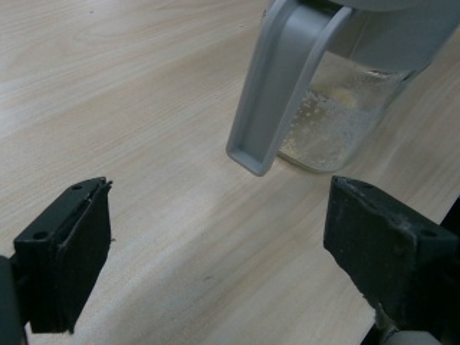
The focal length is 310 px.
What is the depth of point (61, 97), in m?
0.194
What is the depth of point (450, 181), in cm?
17.9
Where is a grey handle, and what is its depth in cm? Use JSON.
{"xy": [301, 26], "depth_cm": 10.3}
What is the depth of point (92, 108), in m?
0.190
